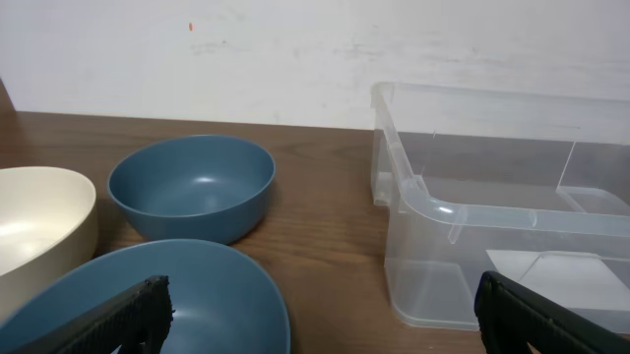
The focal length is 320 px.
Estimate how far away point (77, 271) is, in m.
0.227
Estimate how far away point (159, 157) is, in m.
0.378
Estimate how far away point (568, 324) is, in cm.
6.4
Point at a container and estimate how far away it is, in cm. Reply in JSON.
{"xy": [502, 165], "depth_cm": 45.8}
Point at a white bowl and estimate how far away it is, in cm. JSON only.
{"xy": [49, 231], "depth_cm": 33.3}
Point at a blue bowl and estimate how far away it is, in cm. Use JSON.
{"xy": [189, 187], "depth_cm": 40.0}
